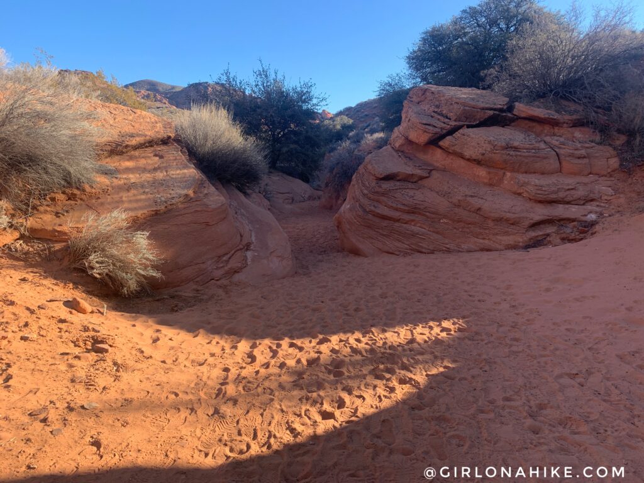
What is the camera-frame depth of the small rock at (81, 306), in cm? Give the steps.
Edges: (71, 300), (91, 312)
Actual size across the view ≈ 23.8 cm
Size in the image = √((91 − 71)² + (312 − 300)²) = 23 px
Focal length ≈ 380 px
Depth = focal length × actual size ÷ size in the image = 380 × 23.8 ÷ 23 = 393.2 cm
